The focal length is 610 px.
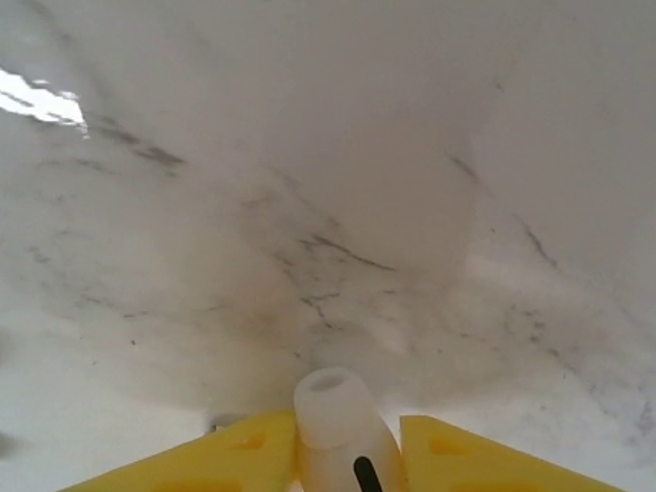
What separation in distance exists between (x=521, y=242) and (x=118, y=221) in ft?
0.177

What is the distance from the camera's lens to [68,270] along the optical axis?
0.266 ft

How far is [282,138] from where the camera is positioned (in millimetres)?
72

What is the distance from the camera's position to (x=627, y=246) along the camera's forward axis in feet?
0.281

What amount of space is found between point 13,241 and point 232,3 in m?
0.042

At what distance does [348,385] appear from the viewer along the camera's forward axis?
0.091 meters

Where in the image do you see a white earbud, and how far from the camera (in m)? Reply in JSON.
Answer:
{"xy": [348, 472], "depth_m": 0.087}

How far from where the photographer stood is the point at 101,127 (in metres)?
0.069

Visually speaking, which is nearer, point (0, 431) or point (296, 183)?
point (296, 183)

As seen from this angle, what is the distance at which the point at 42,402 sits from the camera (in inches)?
3.77

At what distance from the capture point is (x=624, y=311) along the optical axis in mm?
93

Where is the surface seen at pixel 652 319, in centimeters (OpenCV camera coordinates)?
(5.2, 1.2, 9.5)

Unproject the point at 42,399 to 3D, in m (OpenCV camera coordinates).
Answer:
(-0.044, 0.023, 0.095)

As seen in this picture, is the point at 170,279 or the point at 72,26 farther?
the point at 170,279

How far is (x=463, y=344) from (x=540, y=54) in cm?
4.6

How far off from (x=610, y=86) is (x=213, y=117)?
0.155 feet

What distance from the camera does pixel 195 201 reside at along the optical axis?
3.00 inches

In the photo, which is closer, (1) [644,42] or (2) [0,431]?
(1) [644,42]
